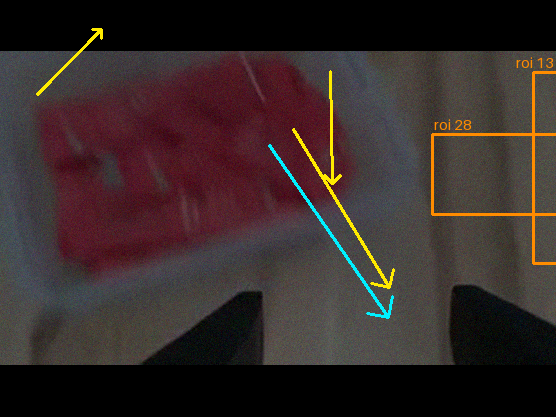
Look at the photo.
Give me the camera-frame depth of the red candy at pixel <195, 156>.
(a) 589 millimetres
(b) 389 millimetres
b
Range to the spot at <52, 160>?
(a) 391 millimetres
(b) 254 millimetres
a
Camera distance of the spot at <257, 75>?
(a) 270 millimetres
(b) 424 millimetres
b
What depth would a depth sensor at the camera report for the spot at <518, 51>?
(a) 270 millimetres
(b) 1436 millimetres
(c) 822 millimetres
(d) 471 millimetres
d
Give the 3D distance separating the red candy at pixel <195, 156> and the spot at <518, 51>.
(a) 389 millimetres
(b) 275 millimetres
b
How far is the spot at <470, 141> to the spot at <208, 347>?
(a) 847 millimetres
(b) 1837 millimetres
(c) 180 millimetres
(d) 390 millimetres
d
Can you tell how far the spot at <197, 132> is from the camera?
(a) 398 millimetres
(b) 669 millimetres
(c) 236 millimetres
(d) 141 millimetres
a
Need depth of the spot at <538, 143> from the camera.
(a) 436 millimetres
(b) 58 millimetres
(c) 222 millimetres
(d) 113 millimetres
a
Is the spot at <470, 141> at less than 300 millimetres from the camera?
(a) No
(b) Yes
a
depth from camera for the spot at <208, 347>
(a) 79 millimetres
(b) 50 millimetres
a
